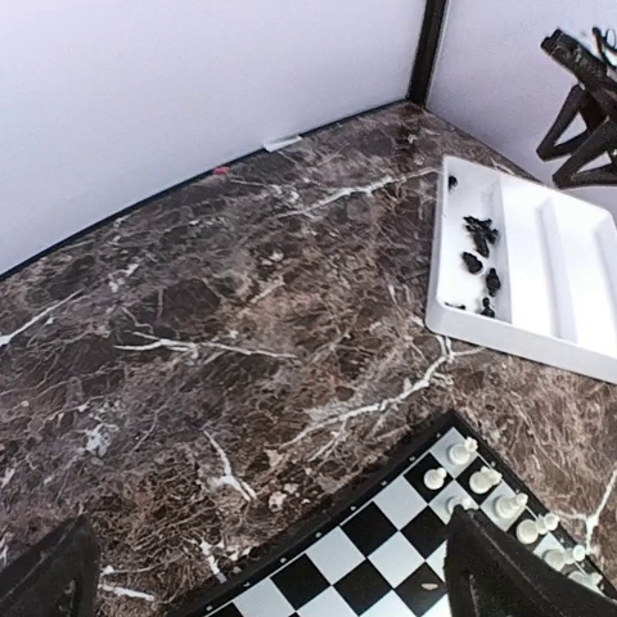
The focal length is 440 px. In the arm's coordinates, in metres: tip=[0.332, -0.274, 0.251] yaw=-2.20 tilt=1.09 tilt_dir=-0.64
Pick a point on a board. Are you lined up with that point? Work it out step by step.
Board: at (368, 558)
Going straight down, the gripper lands at: (266, 586)
Offset right in the picture ≈ 0.073 m
Offset up in the picture ≈ 0.016 m
Picture right, in the arm's axes = (cos(yaw), sin(yaw)) = (cos(-2.20), sin(-2.20)) = (-0.589, -0.808)
Picture up, in the arm's axes = (-sin(yaw), cos(yaw)) = (0.808, -0.589)
Move = offset right × picture right + offset up × picture up = 0.073 × (-0.589, -0.808) + 0.016 × (0.808, -0.589) = (-0.030, -0.068) m
Target = tip + move = (0.332, -0.274) + (-0.030, -0.068) = (0.302, -0.342) m
Distance to move = √((-0.030)² + (-0.068)²) = 0.074 m
Lined up (within 0.02 m)? 0.074 ≥ 0.02, so no
